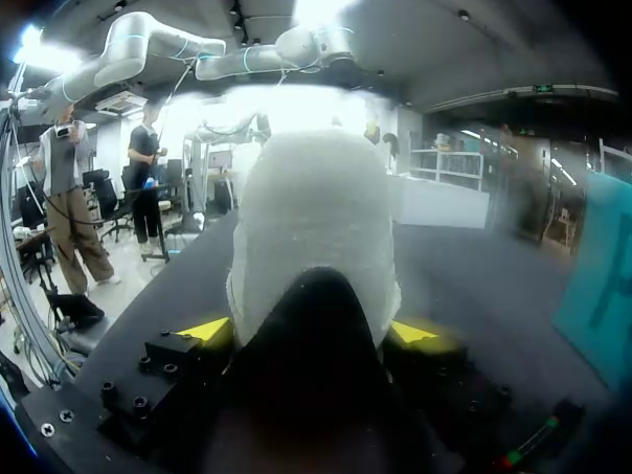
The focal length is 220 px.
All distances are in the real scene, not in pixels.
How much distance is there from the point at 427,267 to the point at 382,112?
518.0 centimetres

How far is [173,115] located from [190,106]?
1.379 ft

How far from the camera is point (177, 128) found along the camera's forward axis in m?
3.288

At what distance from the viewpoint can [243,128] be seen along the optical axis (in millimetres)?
1549

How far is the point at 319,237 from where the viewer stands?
7.6cm

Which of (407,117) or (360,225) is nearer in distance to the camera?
(360,225)

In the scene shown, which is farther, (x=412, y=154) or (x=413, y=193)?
(x=412, y=154)

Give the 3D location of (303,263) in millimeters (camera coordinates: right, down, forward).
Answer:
(-4, 9, 76)

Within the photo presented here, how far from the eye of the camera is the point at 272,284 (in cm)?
7.8

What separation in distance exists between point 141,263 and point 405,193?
8.004ft

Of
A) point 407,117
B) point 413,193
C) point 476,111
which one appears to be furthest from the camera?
point 407,117

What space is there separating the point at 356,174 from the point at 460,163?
3998mm

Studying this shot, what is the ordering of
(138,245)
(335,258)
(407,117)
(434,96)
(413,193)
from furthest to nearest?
(407,117) → (434,96) → (138,245) → (413,193) → (335,258)

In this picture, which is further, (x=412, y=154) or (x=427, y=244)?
(x=412, y=154)

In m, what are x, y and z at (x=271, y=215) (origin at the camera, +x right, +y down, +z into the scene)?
(-0.016, -0.008, 0.077)

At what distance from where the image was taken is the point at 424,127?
4.403 meters

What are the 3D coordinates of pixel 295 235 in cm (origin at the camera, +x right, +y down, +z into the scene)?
(-0.7, 0.0, 7.6)

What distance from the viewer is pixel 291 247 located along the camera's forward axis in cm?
7.6

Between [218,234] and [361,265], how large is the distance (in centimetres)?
31.1

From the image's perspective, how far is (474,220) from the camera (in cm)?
47.0

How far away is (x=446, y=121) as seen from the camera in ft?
12.670

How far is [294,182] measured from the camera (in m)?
0.075

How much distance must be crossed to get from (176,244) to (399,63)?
4840 mm
